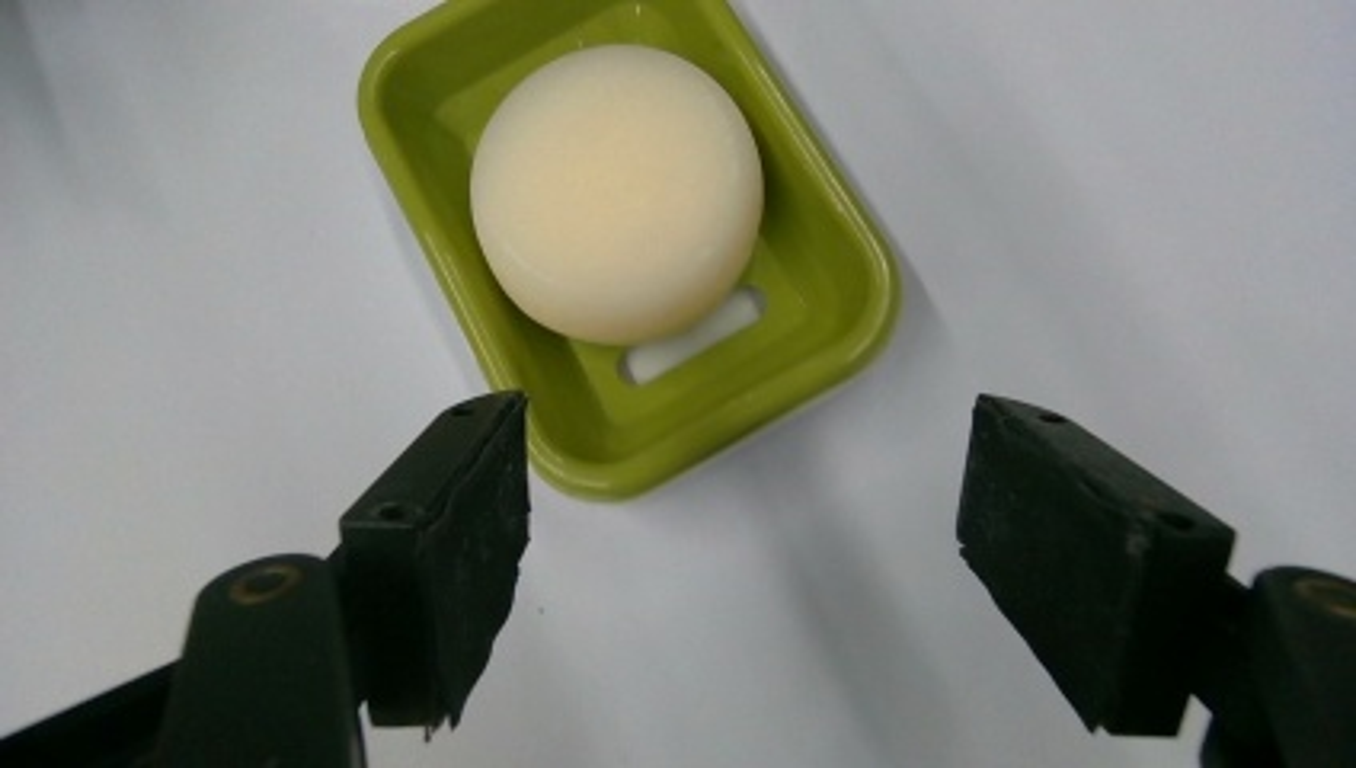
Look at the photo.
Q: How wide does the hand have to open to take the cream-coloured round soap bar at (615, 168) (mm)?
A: approximately 63 millimeters
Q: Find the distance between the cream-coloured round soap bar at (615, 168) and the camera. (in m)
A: approximately 0.146 meters
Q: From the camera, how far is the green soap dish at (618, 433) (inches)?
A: approximately 6.8 inches
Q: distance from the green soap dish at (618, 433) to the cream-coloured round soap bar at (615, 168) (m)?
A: approximately 0.063 meters
